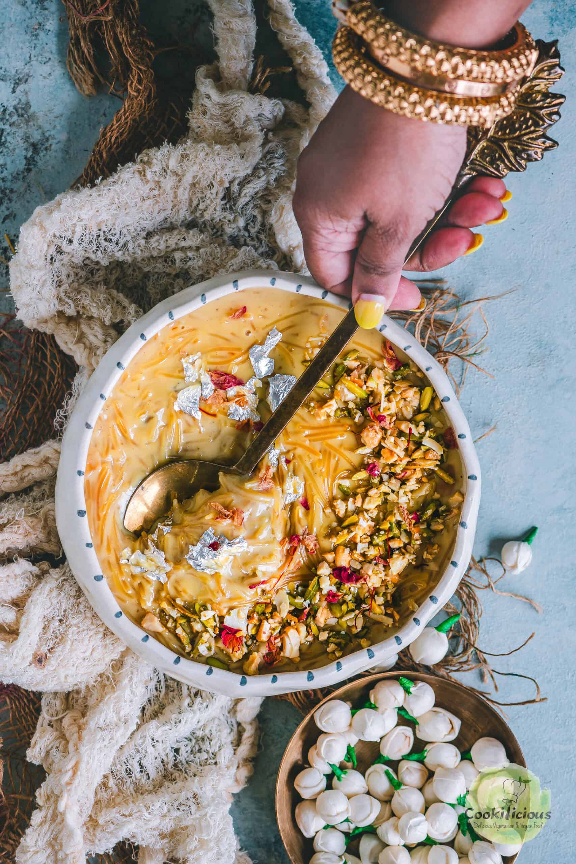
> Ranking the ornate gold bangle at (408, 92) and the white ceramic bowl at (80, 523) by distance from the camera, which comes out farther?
white ceramic bowl
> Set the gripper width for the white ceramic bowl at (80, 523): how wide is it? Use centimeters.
20.1
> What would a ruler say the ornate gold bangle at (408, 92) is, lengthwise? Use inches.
2.5
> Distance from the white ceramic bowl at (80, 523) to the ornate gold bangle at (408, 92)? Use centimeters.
23.8
